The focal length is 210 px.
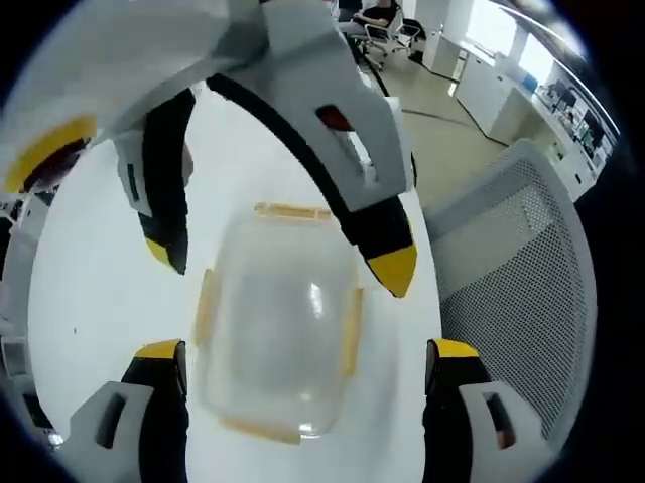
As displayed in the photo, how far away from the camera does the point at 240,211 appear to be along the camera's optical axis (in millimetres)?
254

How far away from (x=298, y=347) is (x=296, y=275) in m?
0.08

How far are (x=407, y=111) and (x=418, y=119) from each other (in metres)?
0.14

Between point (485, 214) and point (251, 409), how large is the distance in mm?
328

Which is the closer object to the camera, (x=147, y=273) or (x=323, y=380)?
(x=323, y=380)

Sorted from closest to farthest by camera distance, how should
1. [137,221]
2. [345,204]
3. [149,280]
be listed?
[345,204], [149,280], [137,221]

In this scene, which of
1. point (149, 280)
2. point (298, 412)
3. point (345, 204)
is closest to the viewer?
point (345, 204)

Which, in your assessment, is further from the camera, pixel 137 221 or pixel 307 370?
pixel 137 221

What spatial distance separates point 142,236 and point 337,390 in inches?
13.12

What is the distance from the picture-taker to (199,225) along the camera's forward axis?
248 mm

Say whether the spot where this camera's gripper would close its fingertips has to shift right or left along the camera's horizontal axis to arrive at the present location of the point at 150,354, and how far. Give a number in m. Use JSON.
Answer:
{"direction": "left", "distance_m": 0.074}

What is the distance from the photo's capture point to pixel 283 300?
0.696 ft

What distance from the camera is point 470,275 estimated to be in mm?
209

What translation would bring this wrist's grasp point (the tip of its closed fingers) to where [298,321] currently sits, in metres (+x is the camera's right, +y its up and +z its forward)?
(-0.015, -0.027, 0.079)

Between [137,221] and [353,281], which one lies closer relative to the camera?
[353,281]

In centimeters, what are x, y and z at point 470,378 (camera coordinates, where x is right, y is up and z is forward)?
(5.8, -5.1, 5.2)

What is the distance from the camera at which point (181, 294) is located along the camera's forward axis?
21.4 cm

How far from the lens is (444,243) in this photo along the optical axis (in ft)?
0.80

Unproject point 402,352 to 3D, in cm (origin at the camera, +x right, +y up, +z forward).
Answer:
(8.9, -11.2, 18.6)

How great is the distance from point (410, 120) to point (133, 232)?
2.06m

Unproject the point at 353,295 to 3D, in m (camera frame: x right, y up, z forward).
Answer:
(0.038, -0.053, 0.213)

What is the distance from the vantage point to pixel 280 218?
0.25m

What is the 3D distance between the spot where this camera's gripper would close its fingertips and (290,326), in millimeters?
87

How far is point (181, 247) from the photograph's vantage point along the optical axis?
0.390 feet

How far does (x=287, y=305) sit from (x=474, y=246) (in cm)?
22.4

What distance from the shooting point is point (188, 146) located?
0.32 meters

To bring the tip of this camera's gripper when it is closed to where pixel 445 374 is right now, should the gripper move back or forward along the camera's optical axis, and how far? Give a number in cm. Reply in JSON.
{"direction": "back", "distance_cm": 6.5}
